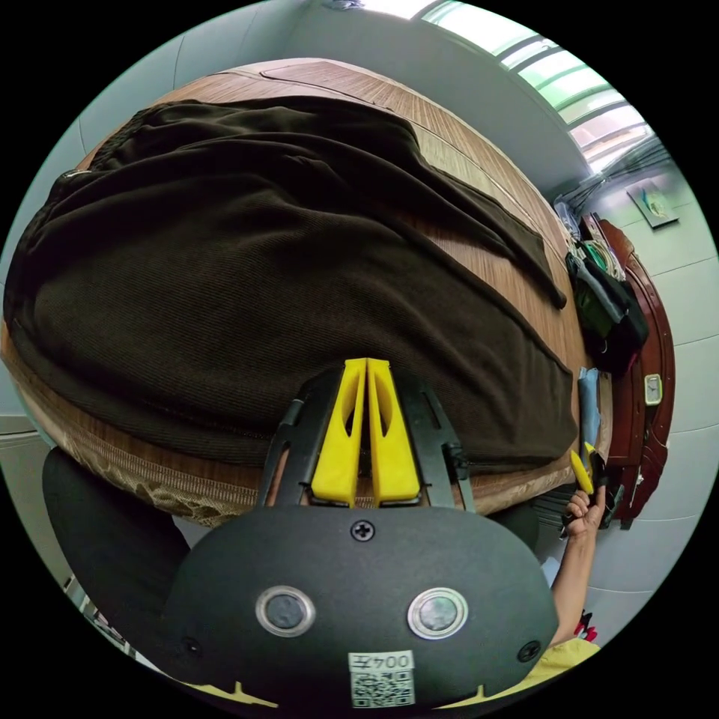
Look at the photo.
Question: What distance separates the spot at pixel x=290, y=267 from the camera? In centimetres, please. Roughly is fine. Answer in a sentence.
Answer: Relative to the camera, the spot at pixel x=290, y=267 sits at a depth of 14cm.

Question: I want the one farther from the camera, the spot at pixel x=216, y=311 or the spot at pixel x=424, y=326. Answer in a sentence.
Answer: Of the spot at pixel x=216, y=311 and the spot at pixel x=424, y=326, the one with the larger depth is the spot at pixel x=424, y=326.

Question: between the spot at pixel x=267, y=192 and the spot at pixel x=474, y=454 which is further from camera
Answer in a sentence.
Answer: Of the spot at pixel x=267, y=192 and the spot at pixel x=474, y=454, the one with the larger depth is the spot at pixel x=474, y=454.

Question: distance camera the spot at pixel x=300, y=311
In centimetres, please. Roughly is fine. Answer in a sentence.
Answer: The spot at pixel x=300, y=311 lies at roughly 14cm from the camera.

